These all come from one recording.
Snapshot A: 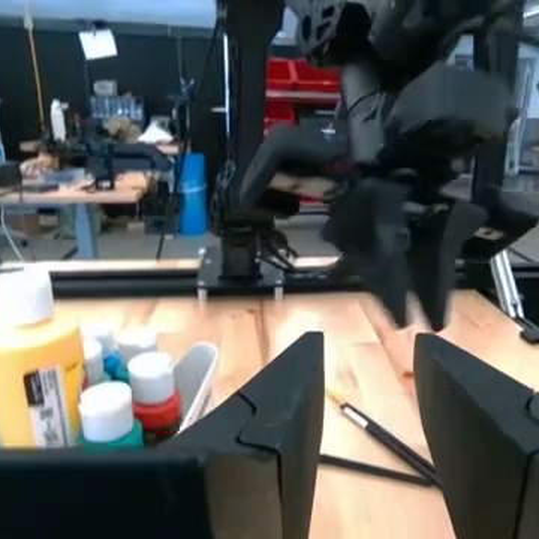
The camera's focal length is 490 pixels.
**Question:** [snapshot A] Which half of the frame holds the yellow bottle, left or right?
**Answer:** left

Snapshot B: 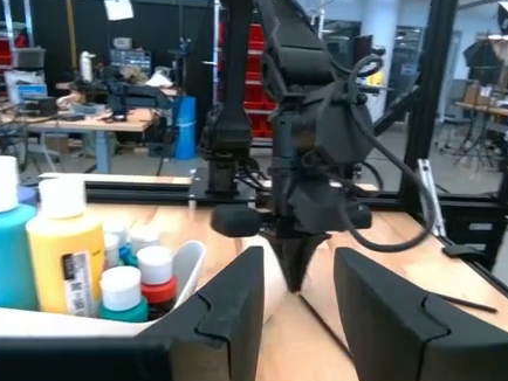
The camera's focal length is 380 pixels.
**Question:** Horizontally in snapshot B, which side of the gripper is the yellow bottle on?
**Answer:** left

